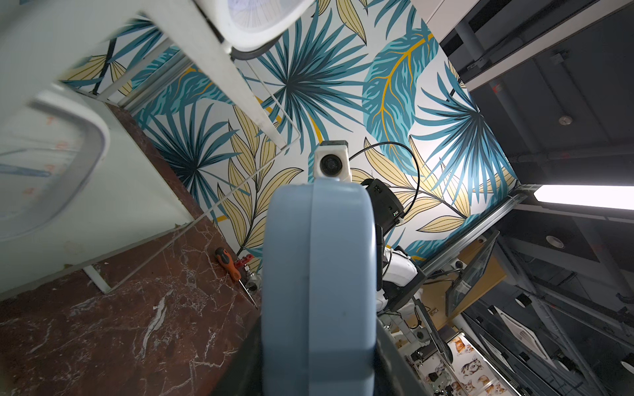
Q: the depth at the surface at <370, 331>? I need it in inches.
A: around 2.9 inches
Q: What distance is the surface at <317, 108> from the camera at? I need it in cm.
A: around 74.9 centimeters
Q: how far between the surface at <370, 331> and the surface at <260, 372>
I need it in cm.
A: around 3.9 centimeters
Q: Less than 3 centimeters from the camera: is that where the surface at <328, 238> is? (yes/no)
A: no
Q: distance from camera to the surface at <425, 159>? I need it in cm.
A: around 77.3 centimeters
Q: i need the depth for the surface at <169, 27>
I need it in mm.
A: around 59 millimeters
